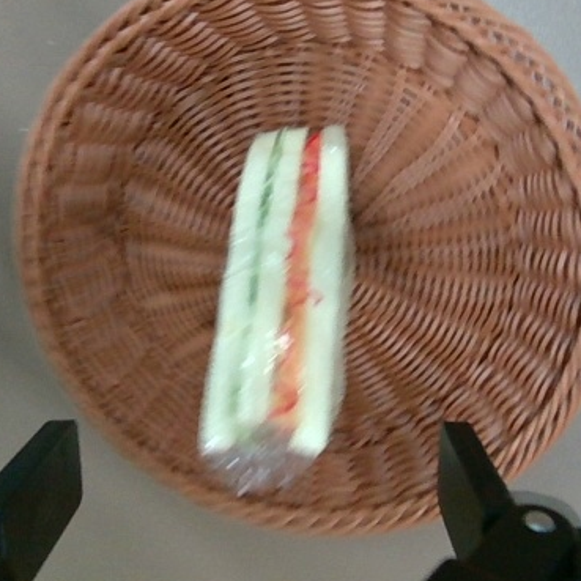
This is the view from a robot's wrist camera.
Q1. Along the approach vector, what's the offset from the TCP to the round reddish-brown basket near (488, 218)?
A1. 15.5 cm.

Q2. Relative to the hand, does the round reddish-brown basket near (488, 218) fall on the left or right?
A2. Right.

